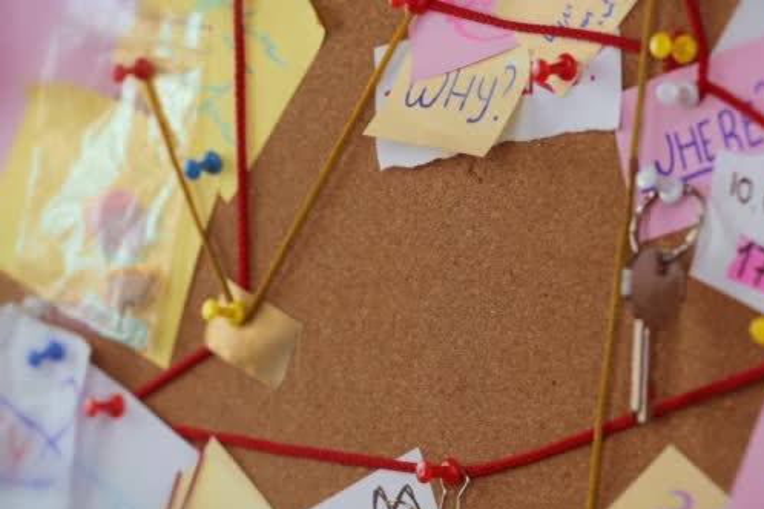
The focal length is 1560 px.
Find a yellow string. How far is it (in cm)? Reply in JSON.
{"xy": [329, 166], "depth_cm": 76.7}
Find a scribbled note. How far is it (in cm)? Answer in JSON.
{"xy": [530, 111], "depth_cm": 69.4}
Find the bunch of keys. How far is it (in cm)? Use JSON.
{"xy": [652, 293], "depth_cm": 64.4}
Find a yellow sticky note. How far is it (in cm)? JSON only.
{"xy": [454, 105], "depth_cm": 71.3}
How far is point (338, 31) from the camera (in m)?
0.769
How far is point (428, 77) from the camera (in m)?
0.728
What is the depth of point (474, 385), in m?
0.717
